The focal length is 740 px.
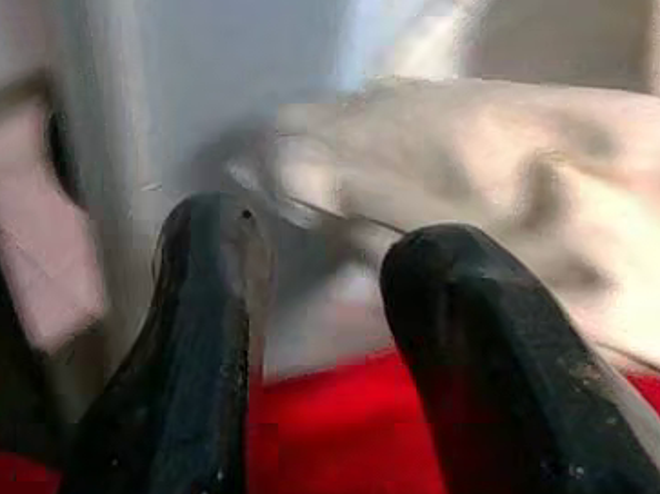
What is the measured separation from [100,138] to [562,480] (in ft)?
1.174

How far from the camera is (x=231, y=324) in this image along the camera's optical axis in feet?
0.234

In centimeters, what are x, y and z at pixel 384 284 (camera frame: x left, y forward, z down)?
(-0.7, 10.5, 0.5)

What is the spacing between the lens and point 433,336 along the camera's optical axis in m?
0.087

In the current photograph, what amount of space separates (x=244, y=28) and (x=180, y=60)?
0.164 feet

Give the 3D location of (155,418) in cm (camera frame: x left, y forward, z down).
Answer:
(1.4, 6.0, 1.4)

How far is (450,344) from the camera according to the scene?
82 mm

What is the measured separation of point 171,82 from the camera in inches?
12.68

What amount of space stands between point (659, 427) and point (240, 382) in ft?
0.121

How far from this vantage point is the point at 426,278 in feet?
0.291

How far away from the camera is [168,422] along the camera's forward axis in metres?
0.060

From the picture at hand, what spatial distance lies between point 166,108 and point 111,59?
0.036 metres

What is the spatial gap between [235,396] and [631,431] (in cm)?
3.3

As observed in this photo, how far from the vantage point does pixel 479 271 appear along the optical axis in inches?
3.19

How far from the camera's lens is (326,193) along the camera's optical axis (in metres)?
0.204

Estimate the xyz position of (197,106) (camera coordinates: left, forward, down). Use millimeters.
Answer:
(59, 320, -63)

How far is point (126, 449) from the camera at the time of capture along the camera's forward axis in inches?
2.36
